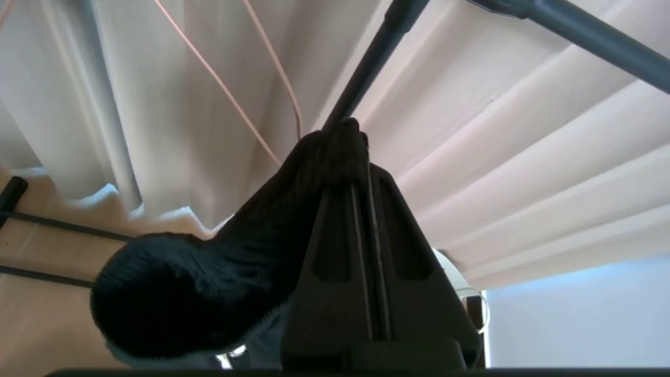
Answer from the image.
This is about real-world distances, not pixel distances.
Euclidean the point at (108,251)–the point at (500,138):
121.4 centimeters.
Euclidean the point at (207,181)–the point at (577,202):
97.9 centimeters.
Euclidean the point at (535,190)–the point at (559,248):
37.9 centimeters.
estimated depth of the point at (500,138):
65.0 centimeters.
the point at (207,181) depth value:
101.7 centimeters.
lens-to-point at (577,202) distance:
78.7 centimeters.
